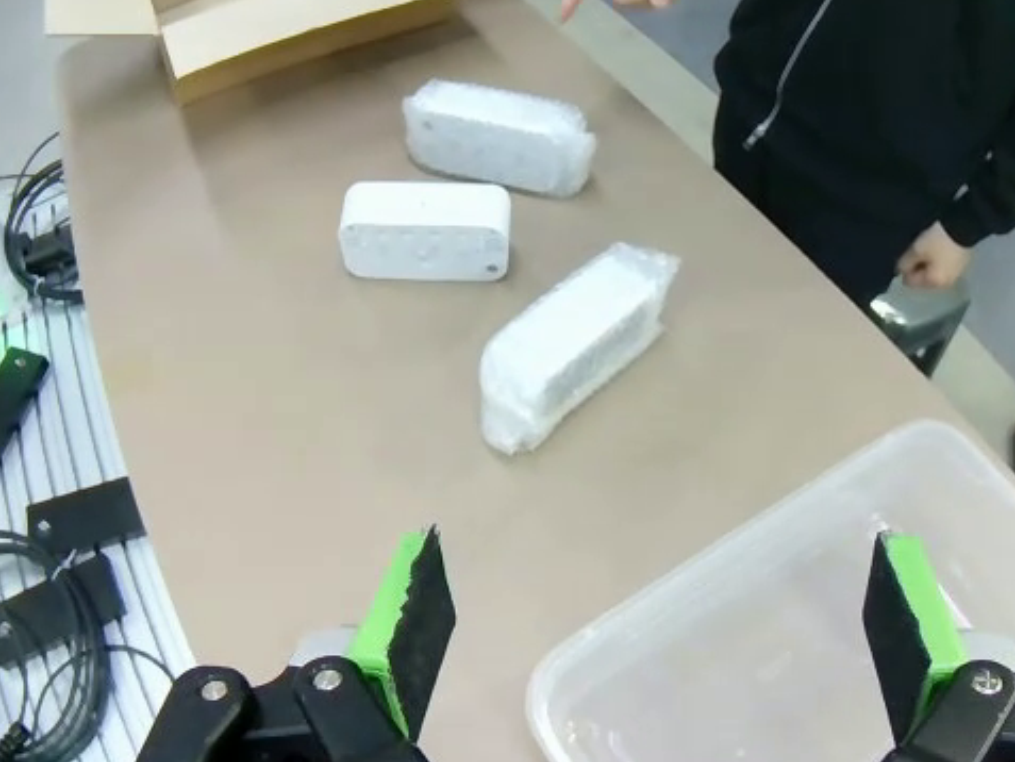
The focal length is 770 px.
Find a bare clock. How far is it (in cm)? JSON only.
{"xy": [424, 233], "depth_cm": 58.2}
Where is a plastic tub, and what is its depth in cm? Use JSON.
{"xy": [784, 654], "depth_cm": 47.6}
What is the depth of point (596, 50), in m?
2.43
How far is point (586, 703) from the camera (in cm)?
44.3
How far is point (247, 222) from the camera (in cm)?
65.0
